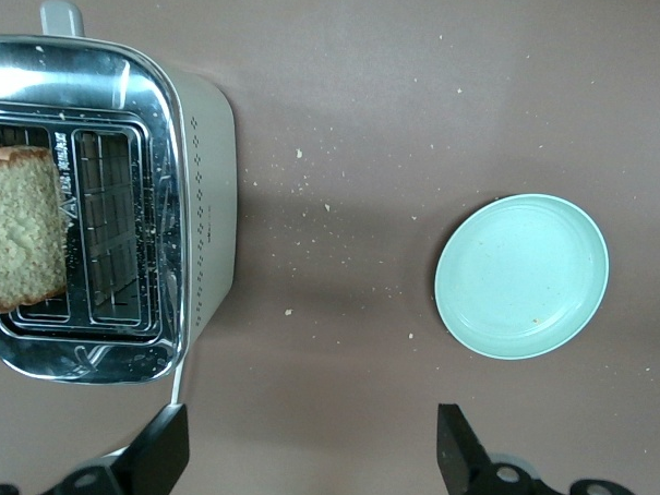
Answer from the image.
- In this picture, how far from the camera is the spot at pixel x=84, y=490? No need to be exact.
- 10 centimetres
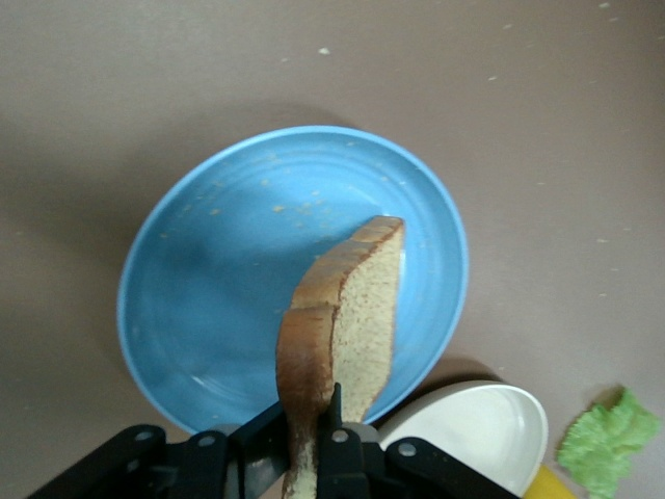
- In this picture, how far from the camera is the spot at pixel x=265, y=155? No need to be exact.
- 20 centimetres
